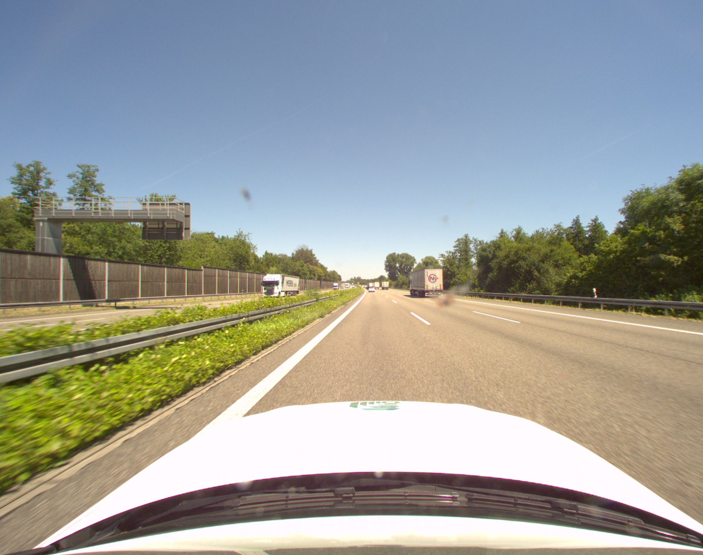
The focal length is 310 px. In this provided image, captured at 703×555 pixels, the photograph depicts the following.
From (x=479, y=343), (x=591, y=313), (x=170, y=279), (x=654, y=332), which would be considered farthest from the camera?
(x=170, y=279)

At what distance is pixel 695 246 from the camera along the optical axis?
15.1m

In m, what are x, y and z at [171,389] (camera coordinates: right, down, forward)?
(-2.43, 1.51, 4.32)

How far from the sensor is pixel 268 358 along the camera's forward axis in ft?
22.9

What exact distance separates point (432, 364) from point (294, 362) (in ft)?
9.36

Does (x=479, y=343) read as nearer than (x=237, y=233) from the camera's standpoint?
Yes

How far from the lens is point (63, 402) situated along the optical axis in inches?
129

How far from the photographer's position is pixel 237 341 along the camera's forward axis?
305 inches

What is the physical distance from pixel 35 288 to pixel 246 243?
3886cm

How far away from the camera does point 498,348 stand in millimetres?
7308

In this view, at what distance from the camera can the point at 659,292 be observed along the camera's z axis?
16.5 m

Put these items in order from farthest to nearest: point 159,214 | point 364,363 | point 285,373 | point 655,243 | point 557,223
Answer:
point 557,223 → point 159,214 → point 655,243 → point 364,363 → point 285,373

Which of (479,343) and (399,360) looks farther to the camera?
(479,343)

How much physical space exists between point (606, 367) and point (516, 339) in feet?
10.2

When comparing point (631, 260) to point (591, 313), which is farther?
point (631, 260)

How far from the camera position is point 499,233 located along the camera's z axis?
7366cm

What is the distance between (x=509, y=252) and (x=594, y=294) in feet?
45.5

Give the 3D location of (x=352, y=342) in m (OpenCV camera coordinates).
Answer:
(0.04, 1.81, 8.54)

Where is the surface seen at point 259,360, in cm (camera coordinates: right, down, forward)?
(-200, 181, 686)

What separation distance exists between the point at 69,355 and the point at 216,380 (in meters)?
1.97

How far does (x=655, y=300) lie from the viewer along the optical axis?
51.3 feet

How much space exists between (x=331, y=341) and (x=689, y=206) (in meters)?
20.9

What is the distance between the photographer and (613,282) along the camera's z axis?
2011 cm
